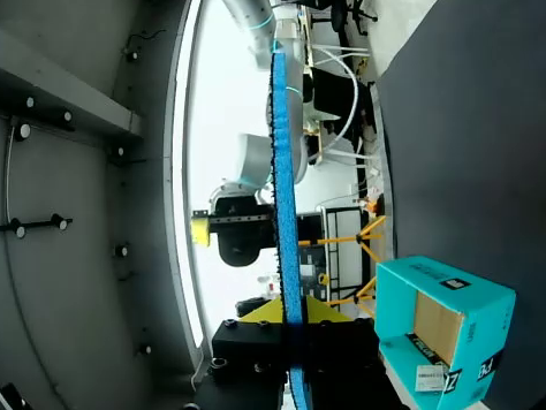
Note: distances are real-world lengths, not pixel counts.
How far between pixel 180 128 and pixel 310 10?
107.12 inches

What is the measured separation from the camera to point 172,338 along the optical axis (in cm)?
295.8

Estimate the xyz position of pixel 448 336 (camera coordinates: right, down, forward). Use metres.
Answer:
(0.457, 0.357, 0.450)

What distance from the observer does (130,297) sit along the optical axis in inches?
110.63

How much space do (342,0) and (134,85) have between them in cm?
305.8

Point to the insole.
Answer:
(281, 176)

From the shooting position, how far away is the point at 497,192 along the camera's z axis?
1.061ft

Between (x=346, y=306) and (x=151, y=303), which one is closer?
(x=151, y=303)

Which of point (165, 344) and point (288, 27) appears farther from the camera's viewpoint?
point (288, 27)

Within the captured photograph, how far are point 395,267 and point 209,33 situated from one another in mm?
4277

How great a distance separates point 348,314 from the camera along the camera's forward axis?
318.3 cm

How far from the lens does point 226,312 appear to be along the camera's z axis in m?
3.292

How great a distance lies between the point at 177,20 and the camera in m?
2.895

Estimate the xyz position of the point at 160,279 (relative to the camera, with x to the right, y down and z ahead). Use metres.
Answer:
(-1.539, 0.995, 2.949)

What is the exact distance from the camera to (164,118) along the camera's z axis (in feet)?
9.581

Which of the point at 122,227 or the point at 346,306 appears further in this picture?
the point at 346,306

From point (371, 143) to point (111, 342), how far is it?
4117 mm

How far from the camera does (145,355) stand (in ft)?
9.009
